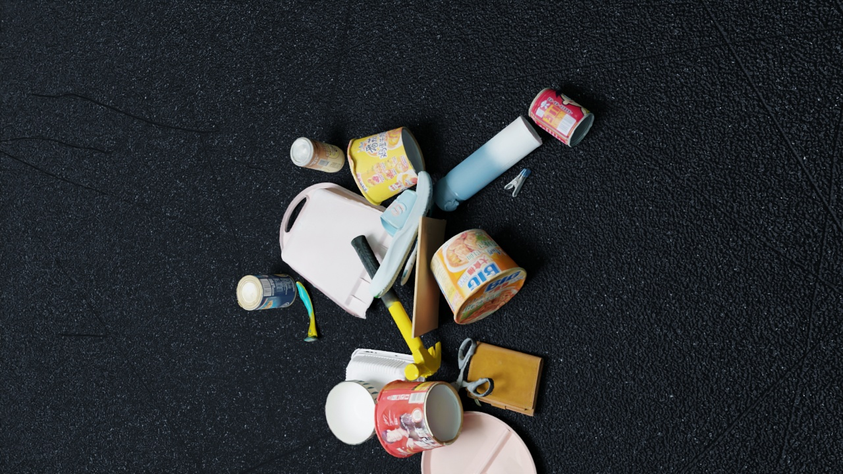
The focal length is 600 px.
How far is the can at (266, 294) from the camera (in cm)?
131.1
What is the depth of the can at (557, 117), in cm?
103.6
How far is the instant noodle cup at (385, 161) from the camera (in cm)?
116.5
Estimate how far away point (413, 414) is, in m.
1.016
